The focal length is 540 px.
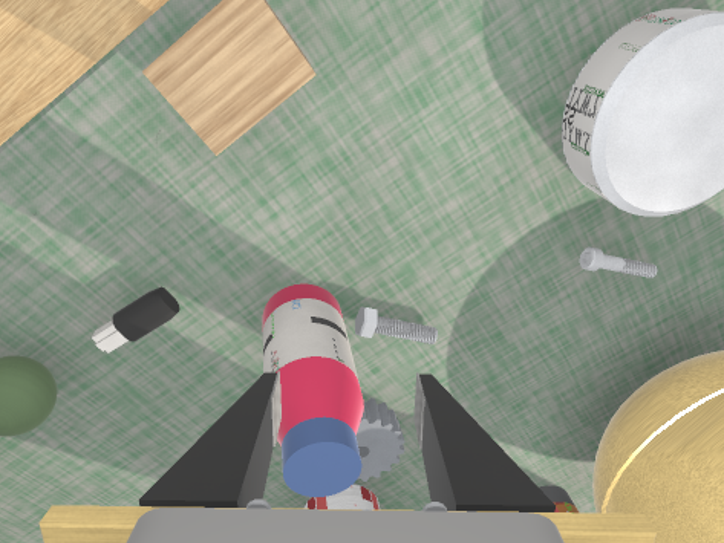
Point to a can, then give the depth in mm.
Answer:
[672,109], 233 mm

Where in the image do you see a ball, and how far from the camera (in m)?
(9, 395), 0.245 m

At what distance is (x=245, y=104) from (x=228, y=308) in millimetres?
119

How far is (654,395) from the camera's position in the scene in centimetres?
31.1

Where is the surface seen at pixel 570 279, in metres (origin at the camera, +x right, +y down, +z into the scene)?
(0.117, 0.005, 0.310)

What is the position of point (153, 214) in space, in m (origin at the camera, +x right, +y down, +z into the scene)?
(-0.098, -0.026, 0.252)

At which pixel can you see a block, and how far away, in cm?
[230,68], 19.2 cm

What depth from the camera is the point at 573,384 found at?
351 millimetres

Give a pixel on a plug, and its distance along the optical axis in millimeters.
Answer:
(136,320), 262 millimeters

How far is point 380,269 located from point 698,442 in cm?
28.5

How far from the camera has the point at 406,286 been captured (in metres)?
0.294

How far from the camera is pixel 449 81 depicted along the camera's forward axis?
0.247m

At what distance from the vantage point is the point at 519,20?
0.789 feet

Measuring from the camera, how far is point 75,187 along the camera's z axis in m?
0.240

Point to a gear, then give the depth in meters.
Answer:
(378, 439), 0.319 meters

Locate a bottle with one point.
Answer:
(314, 390)

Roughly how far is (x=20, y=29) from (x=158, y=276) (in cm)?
96.3

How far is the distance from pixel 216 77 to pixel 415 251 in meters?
0.134

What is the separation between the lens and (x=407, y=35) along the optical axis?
23.5cm

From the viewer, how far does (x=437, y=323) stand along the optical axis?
309mm
